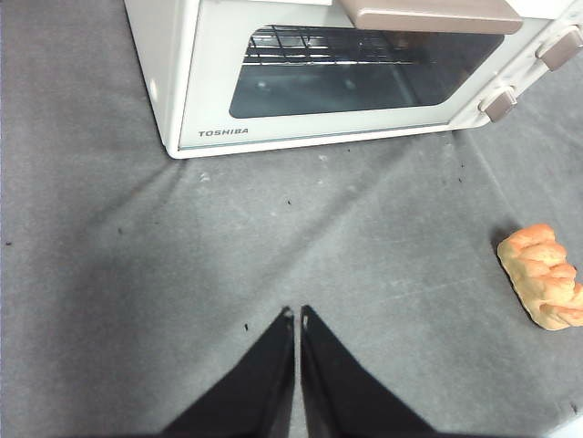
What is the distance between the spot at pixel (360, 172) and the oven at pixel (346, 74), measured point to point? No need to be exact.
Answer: 0.11 metres.
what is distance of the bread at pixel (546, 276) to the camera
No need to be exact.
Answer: 0.40 metres.
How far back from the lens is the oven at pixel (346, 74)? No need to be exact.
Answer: 0.46 metres.
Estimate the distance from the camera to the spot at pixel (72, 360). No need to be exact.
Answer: 0.27 metres.
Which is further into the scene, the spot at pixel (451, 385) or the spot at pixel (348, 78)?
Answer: The spot at pixel (348, 78).
